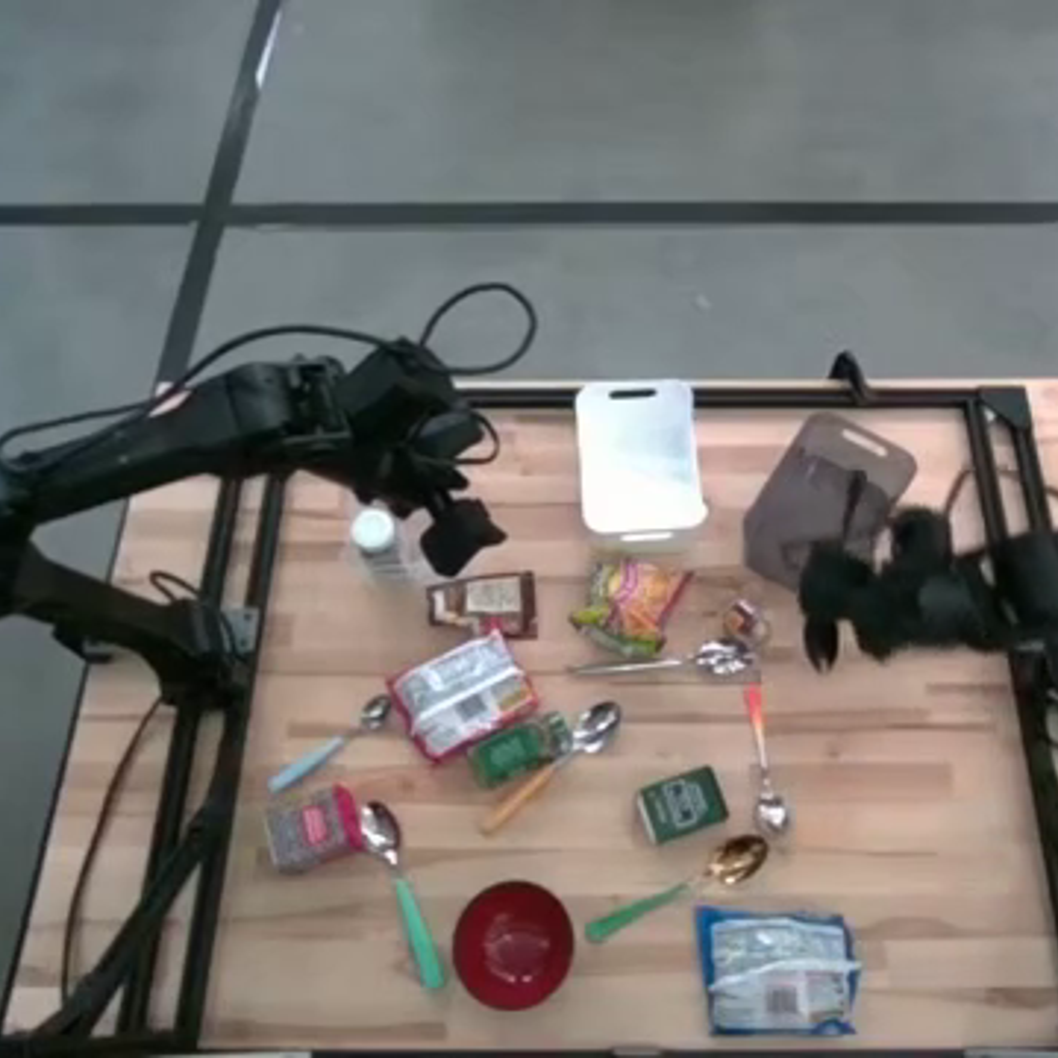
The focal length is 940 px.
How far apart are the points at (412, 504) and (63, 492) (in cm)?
25.9
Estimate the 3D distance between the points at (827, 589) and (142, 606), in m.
0.616
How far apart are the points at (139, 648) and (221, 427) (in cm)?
32.8
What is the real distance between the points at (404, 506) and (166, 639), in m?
0.279
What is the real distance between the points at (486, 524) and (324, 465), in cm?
13.4
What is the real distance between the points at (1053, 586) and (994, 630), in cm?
5.3
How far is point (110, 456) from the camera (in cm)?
64.9
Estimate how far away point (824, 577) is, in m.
0.795
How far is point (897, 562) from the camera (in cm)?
80.9
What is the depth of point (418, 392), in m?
0.685
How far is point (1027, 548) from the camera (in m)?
0.689
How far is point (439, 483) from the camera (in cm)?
80.4
